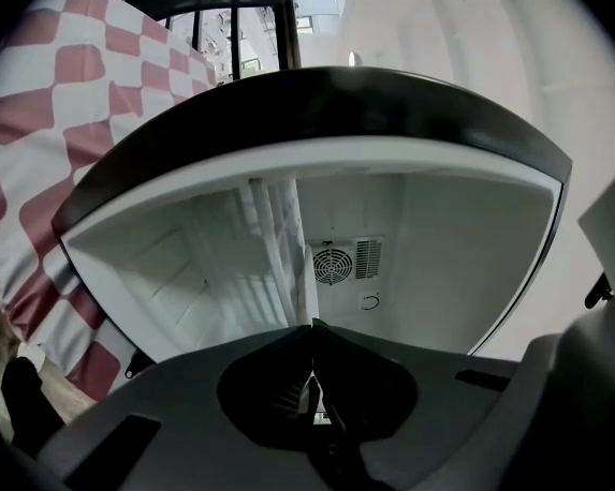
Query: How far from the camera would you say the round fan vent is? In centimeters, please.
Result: The round fan vent sits about 29.1 centimeters away.
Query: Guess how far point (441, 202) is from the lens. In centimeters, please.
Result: That's 15.6 centimeters.
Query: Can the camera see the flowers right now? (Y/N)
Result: N
